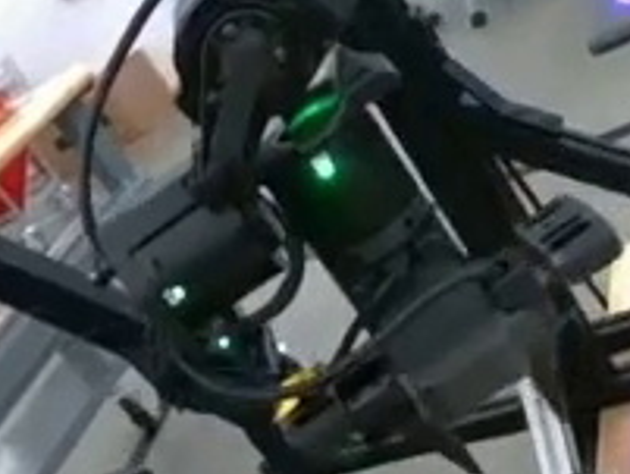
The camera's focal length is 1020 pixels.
Need depth of pixel [133, 249] from the camera.
46.9 centimetres
What's the spatial distance between pixel [609, 306] and pixel [459, 334]?
31.0 centimetres
How far into the scene is pixel [20, 378], counting from the camera?
204.7 centimetres
